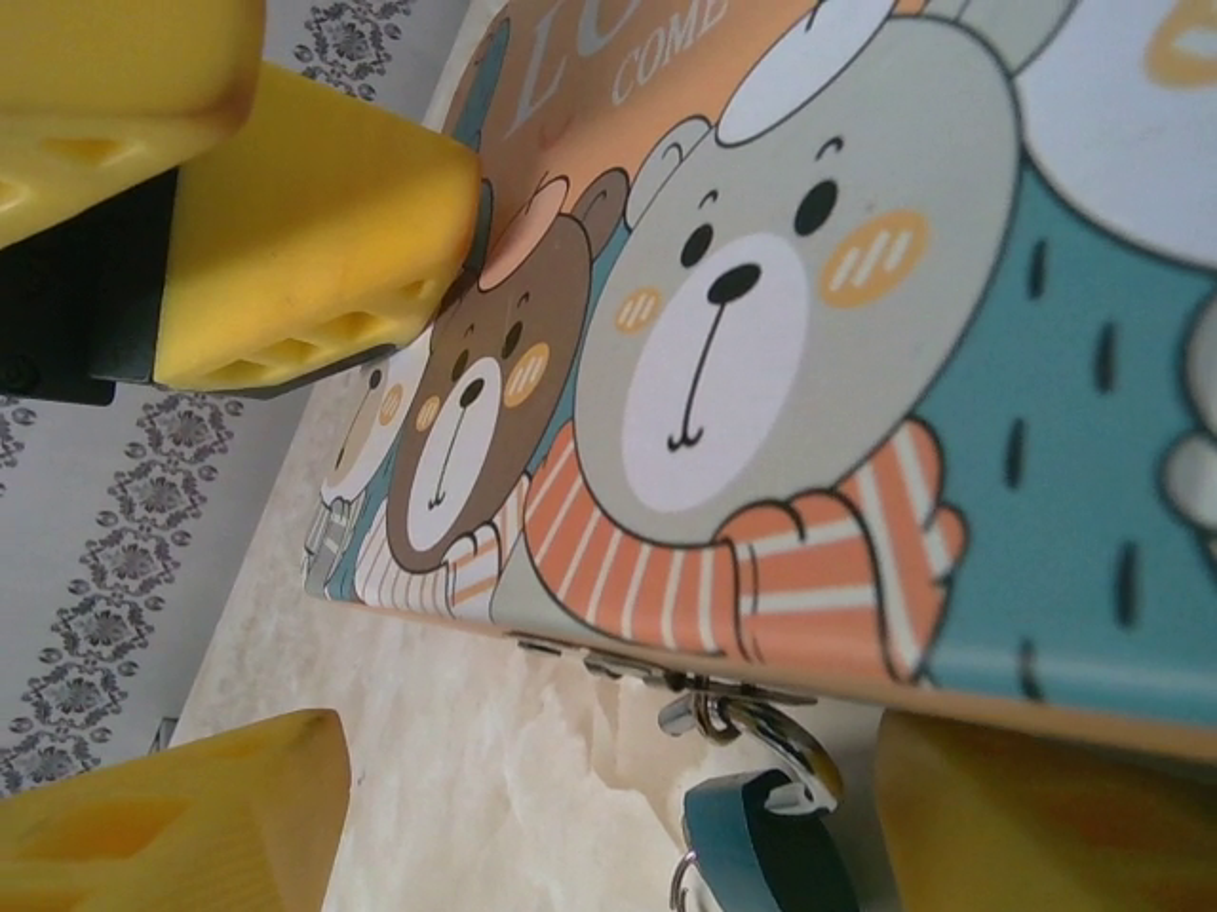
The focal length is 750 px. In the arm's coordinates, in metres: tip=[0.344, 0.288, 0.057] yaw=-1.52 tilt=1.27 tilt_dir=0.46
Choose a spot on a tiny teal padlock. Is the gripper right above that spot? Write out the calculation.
Tiny teal padlock: at (771, 850)
Where the gripper would land: (766, 777)
Offset right in the image ≈ -0.001 m
Offset up in the image ≈ -0.009 m
Image right, in the arm's axes = (cos(yaw), sin(yaw)) = (cos(-1.52), sin(-1.52)) = (0.051, -0.999)
Image up, in the arm's axes = (-sin(yaw), cos(yaw)) = (0.999, 0.051)
Move = offset right × image right + offset up × image up = -0.001 × (0.051, -0.999) + (-0.009) × (0.999, 0.051) = (-0.009, 0.001) m
Goal = tip + move = (0.344, 0.288) + (-0.009, 0.001) = (0.335, 0.289) m
Length of the move = √((-0.009)² + 0.001²) = 0.009 m
Lined up (within 0.02 m)? 0.009 < 0.02, so yes
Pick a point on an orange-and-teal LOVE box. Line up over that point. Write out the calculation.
Orange-and-teal LOVE box: at (894, 361)
Where the gripper would land: (766, 777)
Offset right in the image ≈ 0.061 m
Offset up in the image ≈ 0.004 m
Image right, in the arm's axes = (cos(yaw), sin(yaw)) = (cos(-1.52), sin(-1.52)) = (0.051, -0.999)
Image up, in the arm's axes = (-sin(yaw), cos(yaw)) = (0.999, 0.051)
Move = offset right × image right + offset up × image up = 0.061 × (0.051, -0.999) + 0.004 × (0.999, 0.051) = (0.007, -0.061) m
Goal = tip + move = (0.344, 0.288) + (0.007, -0.061) = (0.351, 0.227) m
Length of the move = √(0.007² + (-0.061)²) = 0.061 m
Already lined up (within 0.02 m)? 0.061 ≥ 0.02, so no
